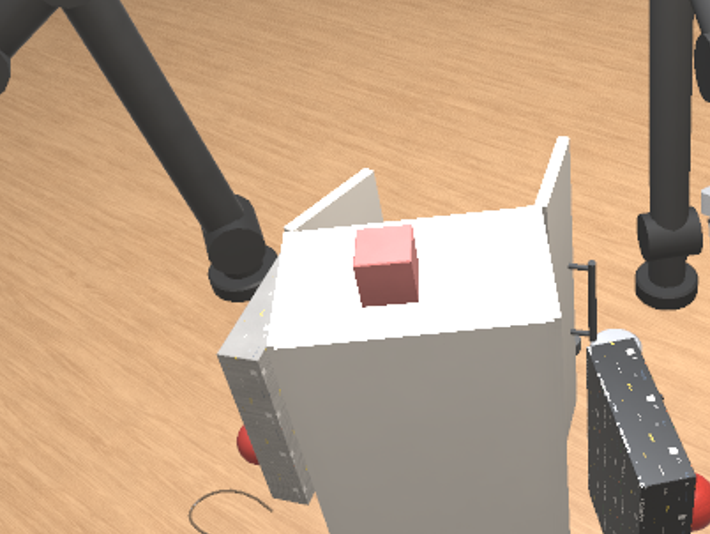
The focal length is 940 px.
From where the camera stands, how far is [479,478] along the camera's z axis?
1039 mm

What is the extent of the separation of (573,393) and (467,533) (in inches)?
13.06

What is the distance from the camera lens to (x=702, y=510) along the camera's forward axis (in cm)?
116.5

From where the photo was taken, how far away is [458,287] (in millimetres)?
931

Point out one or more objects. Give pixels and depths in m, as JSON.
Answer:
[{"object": "box", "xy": [638, 481], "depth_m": 0.945}, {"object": "cube", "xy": [385, 266], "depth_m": 0.893}]

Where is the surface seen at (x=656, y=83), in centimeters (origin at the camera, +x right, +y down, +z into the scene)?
(42.8, -26.0, 129.8)

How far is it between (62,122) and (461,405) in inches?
64.62

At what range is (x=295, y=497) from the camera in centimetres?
134.8

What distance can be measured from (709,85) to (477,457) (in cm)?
48.8

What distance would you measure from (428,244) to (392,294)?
0.095m

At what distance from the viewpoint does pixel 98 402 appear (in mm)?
1580

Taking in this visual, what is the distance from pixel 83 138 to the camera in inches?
87.69

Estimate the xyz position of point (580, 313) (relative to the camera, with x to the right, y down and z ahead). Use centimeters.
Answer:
(37.4, 7.8, 153.4)

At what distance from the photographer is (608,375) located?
1053 mm

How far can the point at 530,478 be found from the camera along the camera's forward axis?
1.036 m
